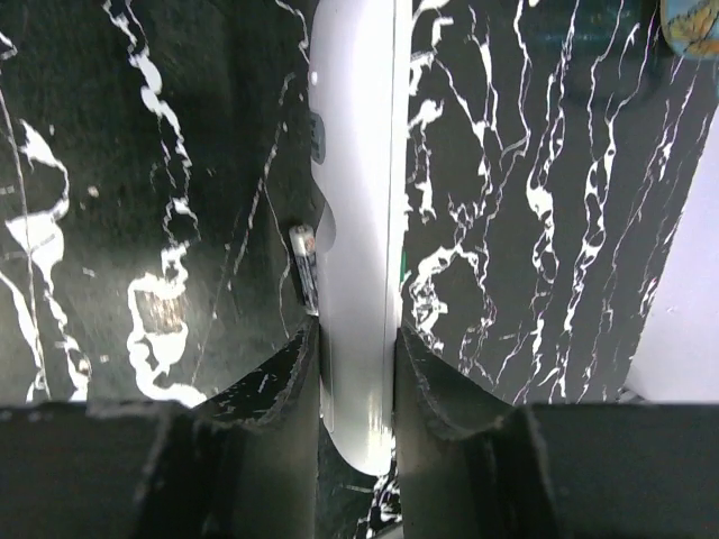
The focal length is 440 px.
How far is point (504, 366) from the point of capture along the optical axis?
0.314 m

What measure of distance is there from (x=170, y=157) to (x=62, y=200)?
0.037m

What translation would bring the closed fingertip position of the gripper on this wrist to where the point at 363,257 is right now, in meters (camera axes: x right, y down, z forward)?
(0.002, -0.023, -0.043)

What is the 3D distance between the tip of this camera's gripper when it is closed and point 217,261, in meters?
0.068

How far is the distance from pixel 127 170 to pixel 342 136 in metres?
0.093

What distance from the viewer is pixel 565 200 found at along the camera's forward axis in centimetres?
27.5

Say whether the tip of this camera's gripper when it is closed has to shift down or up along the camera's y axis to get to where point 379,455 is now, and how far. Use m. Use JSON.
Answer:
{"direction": "down", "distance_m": 0.035}

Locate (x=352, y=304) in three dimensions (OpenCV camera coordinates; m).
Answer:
(-0.003, 0.008, 0.113)

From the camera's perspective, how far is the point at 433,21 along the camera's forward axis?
184 mm

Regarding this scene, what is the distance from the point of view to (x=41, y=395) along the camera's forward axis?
0.535 feet

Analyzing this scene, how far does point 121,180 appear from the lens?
5.88 inches

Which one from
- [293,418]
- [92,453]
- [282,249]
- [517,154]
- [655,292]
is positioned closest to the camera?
[92,453]

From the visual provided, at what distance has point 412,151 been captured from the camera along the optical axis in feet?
0.669

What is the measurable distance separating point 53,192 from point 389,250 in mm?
114

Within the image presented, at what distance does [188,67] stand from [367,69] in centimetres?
8.7

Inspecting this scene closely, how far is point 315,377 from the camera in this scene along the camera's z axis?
0.110 meters

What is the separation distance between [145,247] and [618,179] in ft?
0.952

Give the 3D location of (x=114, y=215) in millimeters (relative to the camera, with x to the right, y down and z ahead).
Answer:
(-87, -21, 152)

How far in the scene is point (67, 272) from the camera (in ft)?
0.498

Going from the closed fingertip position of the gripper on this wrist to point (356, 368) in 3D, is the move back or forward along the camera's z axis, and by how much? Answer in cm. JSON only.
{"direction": "back", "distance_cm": 2.9}

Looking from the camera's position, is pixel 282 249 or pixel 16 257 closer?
pixel 16 257

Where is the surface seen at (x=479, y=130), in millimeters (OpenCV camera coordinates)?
(57, -71, 218)

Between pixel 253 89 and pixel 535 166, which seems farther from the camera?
pixel 535 166

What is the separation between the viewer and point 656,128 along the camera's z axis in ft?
0.964

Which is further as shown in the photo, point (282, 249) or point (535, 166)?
point (535, 166)

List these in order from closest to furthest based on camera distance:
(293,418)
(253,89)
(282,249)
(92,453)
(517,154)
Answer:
(92,453) → (293,418) → (253,89) → (282,249) → (517,154)

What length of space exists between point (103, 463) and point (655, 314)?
19.23 inches
